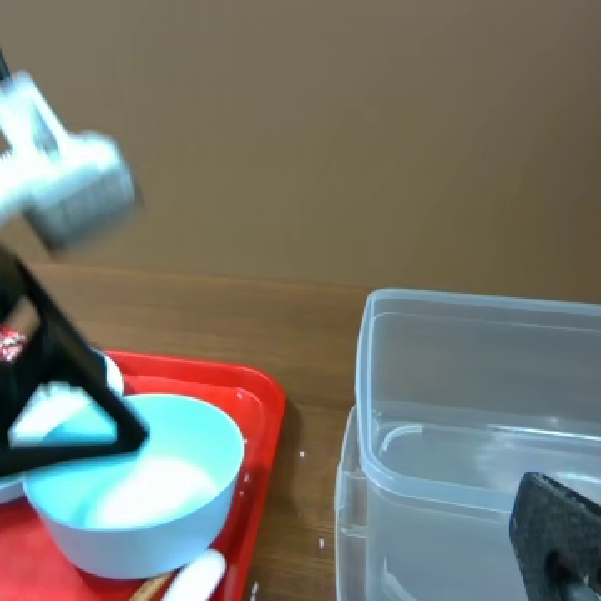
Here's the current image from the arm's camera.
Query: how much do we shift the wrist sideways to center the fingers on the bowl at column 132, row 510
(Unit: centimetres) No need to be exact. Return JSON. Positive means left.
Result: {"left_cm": 7}
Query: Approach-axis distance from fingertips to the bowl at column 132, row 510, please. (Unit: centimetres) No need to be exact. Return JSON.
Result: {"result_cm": 16}
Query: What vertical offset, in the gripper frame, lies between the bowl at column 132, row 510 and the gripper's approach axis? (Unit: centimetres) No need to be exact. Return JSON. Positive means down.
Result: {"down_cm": 17}
